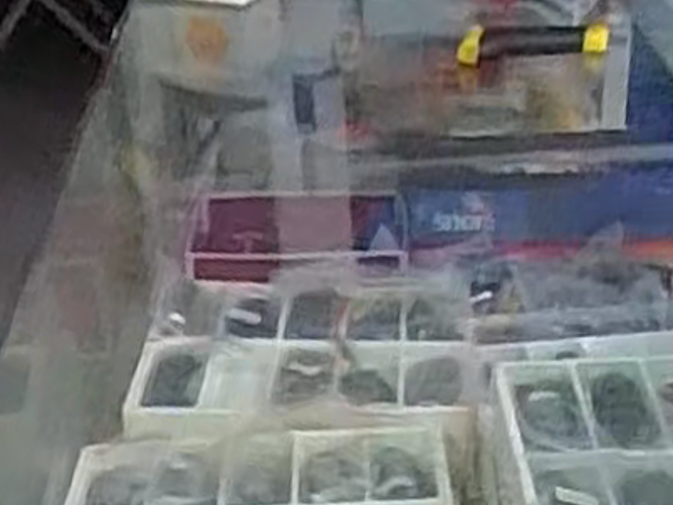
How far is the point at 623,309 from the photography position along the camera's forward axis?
1.102 meters

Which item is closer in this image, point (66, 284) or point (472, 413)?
point (472, 413)

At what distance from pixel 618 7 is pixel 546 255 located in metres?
0.241

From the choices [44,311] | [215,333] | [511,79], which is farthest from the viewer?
[511,79]

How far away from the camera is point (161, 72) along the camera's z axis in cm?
124.9

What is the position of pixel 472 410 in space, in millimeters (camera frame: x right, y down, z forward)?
(93, 108, 854)

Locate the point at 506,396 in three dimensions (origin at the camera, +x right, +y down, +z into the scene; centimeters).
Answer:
(10.8, 9.2, 78.9)

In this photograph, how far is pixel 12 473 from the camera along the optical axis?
83.4 cm

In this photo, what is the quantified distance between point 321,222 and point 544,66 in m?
0.298

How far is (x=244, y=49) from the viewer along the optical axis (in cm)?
130.1

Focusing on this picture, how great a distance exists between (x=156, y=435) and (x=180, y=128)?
79.1cm

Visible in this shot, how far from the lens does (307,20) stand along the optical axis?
127.4cm

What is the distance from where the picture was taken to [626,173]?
1.960 meters

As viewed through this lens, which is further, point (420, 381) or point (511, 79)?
point (511, 79)

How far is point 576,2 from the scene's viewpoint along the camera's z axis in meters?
1.161

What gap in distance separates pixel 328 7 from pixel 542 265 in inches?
13.69

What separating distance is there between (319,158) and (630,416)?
0.851 meters

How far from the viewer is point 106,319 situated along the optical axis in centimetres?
112.6

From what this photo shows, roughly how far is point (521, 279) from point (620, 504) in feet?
1.464

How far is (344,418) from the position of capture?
0.839m

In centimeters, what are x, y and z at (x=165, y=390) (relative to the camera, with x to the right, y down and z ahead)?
(-11.9, 9.6, 87.3)

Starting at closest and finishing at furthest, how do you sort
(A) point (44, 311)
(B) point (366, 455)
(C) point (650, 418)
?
(C) point (650, 418)
(B) point (366, 455)
(A) point (44, 311)

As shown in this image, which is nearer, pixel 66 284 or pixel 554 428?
pixel 554 428
